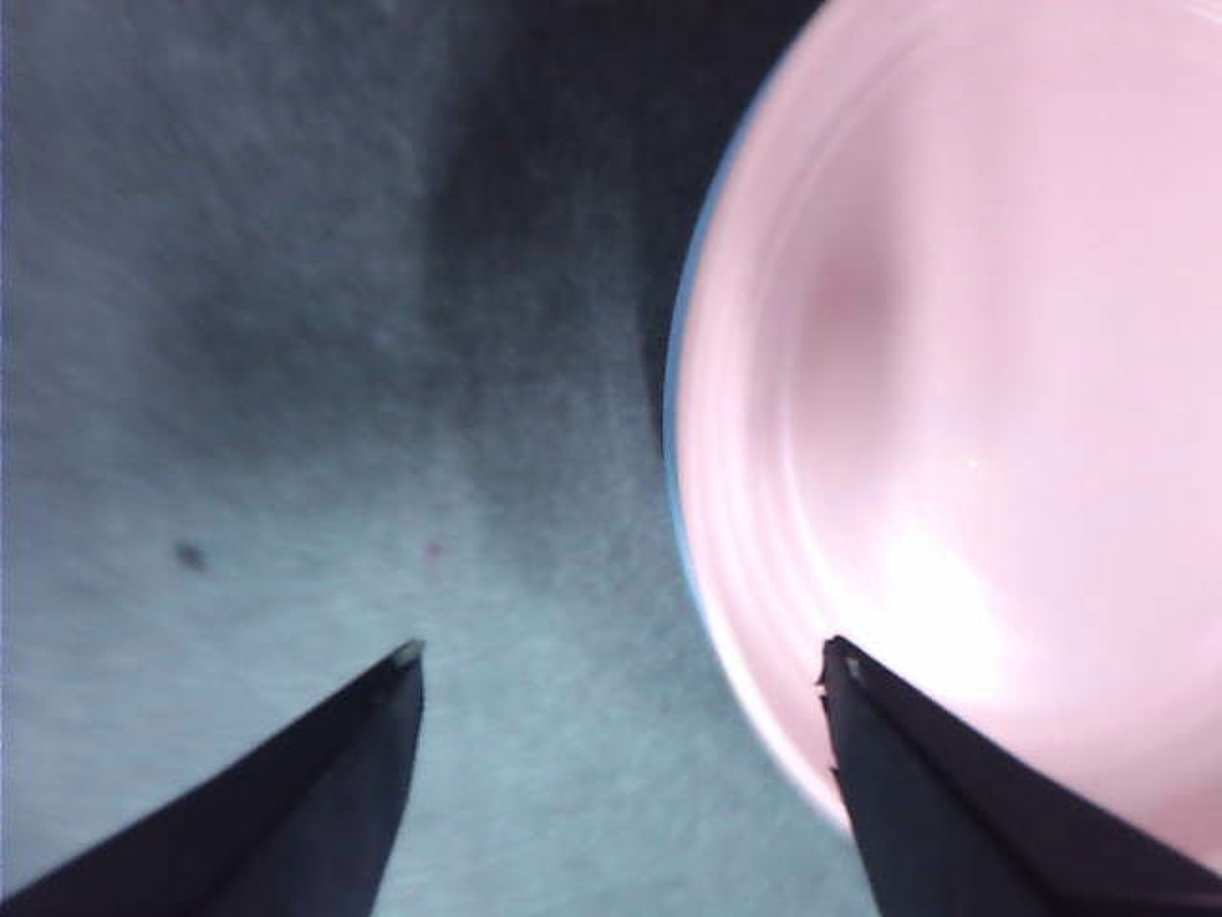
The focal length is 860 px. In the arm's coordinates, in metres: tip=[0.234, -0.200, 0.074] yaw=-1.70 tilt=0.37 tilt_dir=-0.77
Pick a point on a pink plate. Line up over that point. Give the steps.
Pink plate: at (955, 383)
Where the gripper would land: (571, 588)
Error right in the picture ≈ 0.081 m
Error up in the picture ≈ 0.041 m
Picture right, in the arm's axes = (cos(yaw), sin(yaw)) = (cos(-1.70), sin(-1.70)) = (-0.129, -0.992)
Picture up, in the arm's axes = (-sin(yaw), cos(yaw)) = (0.992, -0.129)
Move = error right × picture right + error up × picture up = 0.081 × (-0.129, -0.992) + 0.041 × (0.992, -0.129) = (0.030, -0.086) m
Goal = tip + move = (0.234, -0.200) + (0.030, -0.086) = (0.264, -0.286) m
Length of the move = √(0.030² + (-0.086)²) = 0.091 m
Lined up before the move (within 0.02 m)? 0.091 ≥ 0.02, so no
